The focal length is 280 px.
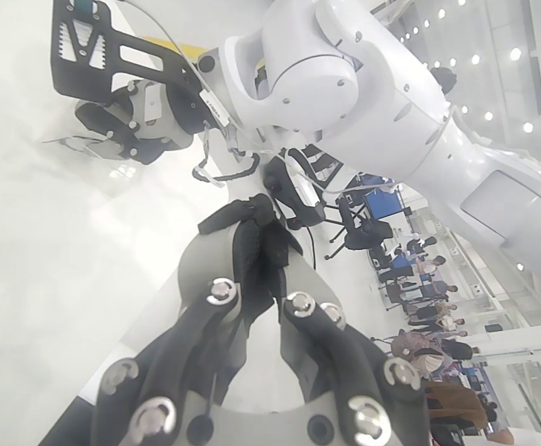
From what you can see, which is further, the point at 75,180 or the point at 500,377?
the point at 500,377

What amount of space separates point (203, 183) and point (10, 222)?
297mm

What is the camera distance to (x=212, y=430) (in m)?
0.059

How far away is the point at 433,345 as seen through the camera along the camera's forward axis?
3.545 metres

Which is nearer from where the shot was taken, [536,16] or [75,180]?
[75,180]

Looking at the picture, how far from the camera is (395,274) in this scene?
480.8 cm

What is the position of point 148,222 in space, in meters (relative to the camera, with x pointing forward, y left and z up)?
(0.371, 0.162, -0.001)

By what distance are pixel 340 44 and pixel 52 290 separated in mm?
321

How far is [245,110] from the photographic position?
0.837ft

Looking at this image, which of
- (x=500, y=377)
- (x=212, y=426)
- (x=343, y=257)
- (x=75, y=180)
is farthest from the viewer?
(x=500, y=377)

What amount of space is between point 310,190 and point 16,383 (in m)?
2.302

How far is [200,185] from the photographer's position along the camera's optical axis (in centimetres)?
49.9

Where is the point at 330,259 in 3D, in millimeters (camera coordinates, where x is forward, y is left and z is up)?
(3401, -731, -458)

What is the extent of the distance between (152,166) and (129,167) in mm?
41

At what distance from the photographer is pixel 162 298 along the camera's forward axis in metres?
0.347

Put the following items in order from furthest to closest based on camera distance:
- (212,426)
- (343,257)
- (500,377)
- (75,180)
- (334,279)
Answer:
(500,377) → (343,257) → (334,279) → (75,180) → (212,426)

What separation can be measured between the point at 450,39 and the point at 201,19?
548.6 centimetres

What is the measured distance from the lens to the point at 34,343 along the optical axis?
22.3 centimetres

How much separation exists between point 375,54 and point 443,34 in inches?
287.42

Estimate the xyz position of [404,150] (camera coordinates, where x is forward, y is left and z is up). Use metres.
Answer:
(0.286, -0.135, 0.072)

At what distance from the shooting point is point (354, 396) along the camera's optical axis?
0.063 metres

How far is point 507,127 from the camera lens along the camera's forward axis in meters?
5.221
